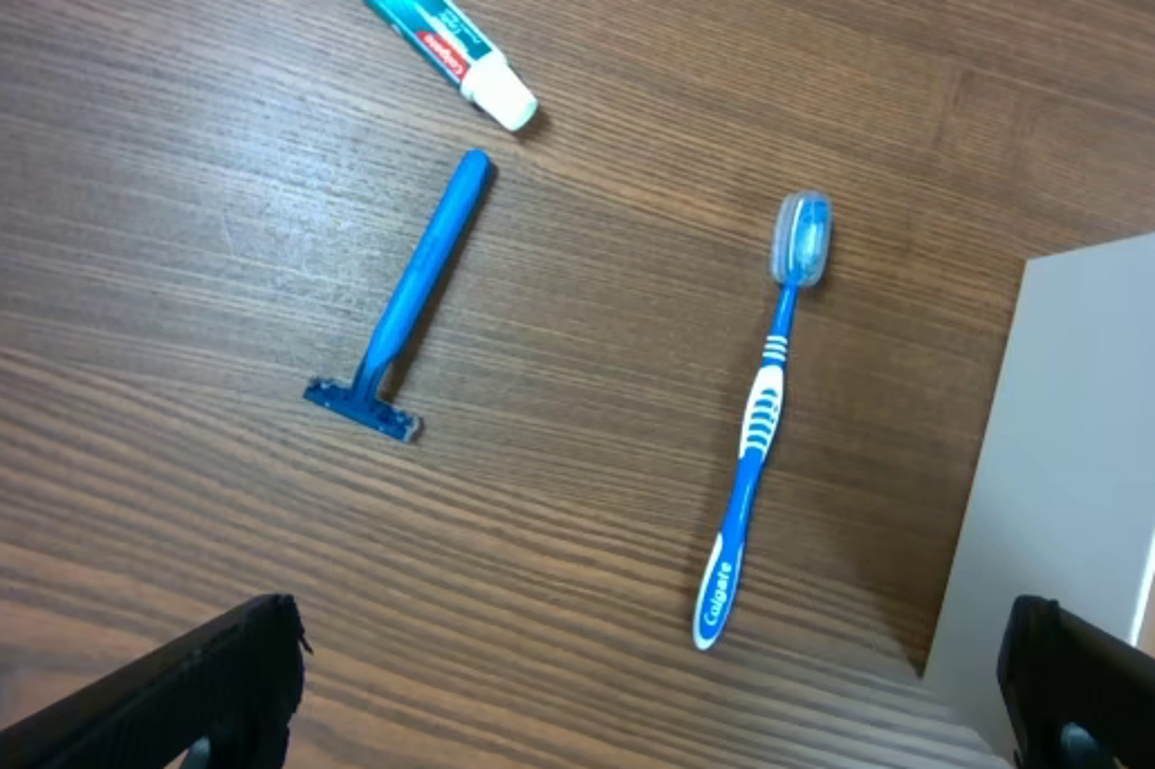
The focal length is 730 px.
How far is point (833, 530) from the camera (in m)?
0.301
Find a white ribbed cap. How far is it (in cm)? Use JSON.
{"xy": [492, 88], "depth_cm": 26.7}
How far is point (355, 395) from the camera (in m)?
0.269
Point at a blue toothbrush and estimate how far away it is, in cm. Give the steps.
Position in the image: (806, 216)
Edges: (718, 637), (811, 191)
Apparent span = √((811 - 718)² + (637 - 191)²) = 456 px
Actual span ≈ 17.8 cm
Distance from the camera = focal length · actual span / apparent span = 730 · 17.8 / 456 = 28.5 cm
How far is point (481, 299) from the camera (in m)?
0.286
